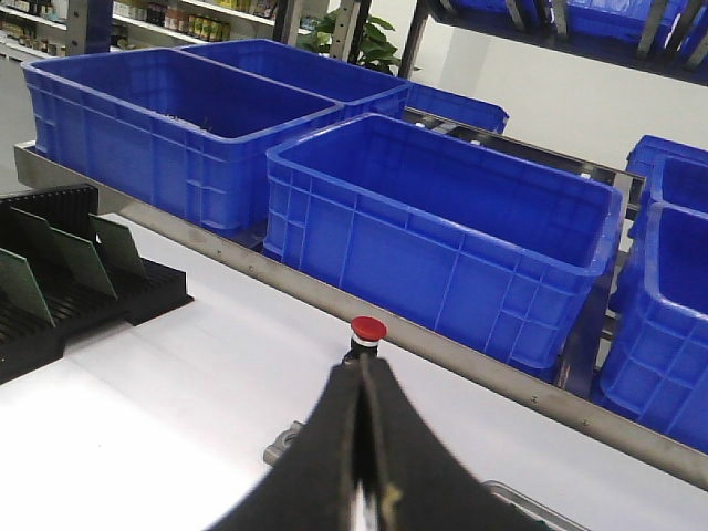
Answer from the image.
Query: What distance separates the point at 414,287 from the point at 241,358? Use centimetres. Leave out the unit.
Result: 22.4
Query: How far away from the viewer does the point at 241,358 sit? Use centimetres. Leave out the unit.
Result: 59.2
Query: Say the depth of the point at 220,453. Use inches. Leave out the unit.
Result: 18.2
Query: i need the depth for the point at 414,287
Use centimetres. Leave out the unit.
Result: 67.2
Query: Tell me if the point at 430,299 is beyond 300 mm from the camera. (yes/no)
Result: yes
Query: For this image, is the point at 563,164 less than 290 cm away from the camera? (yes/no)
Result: yes
